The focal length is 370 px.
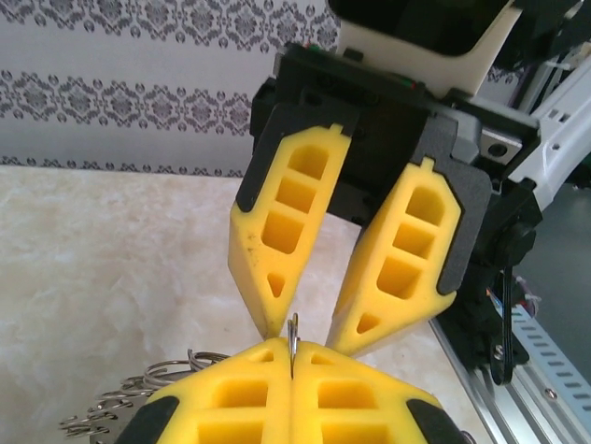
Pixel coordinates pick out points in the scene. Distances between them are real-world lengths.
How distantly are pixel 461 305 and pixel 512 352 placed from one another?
0.203ft

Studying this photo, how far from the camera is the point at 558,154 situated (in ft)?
1.020

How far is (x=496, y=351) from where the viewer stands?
1.143 feet

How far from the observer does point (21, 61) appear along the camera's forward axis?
0.502m

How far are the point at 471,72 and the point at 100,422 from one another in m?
0.300

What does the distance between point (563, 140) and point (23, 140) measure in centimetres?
70.0

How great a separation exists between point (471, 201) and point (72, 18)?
0.576 metres

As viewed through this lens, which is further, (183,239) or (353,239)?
(353,239)

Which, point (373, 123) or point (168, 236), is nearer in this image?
point (373, 123)

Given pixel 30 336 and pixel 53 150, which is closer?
pixel 30 336

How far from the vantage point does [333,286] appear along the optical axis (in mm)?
407

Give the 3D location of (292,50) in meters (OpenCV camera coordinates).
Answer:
(-0.001, -0.059, 0.127)

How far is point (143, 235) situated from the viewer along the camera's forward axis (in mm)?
429

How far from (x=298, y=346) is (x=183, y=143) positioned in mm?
570

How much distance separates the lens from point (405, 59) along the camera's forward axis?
0.133 metres

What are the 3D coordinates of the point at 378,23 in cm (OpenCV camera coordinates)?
(2.5, -6.0, 11.1)

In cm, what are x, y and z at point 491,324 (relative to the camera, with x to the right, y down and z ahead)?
(19.9, 10.4, 37.2)

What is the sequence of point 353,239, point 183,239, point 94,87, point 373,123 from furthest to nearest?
point 94,87, point 353,239, point 183,239, point 373,123

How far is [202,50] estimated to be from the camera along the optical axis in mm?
527

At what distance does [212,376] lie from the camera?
0.071m

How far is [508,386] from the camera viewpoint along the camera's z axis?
336 mm

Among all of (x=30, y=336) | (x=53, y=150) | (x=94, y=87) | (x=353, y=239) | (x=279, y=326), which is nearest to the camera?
(x=279, y=326)

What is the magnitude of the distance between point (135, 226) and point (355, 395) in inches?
16.53
